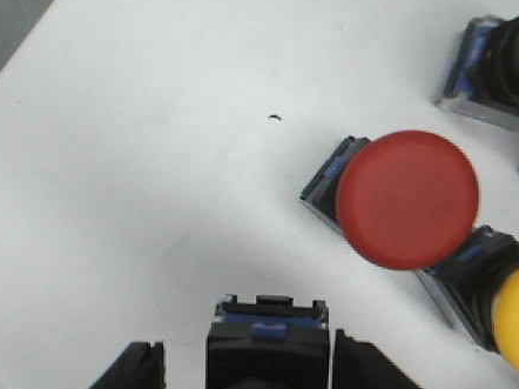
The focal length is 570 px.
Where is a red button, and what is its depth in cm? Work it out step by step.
Pixel: (406, 201)
Edge pixels: (336, 200), (478, 200)
Size in the image = 478 − 336 = 142 px
True size ≈ 3.8 cm
Depth = focal length × true size / size in the image = 570 × 3.8 / 142 = 15.3 cm
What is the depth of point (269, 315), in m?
0.140
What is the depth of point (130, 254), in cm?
23.1
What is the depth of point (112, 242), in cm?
23.0
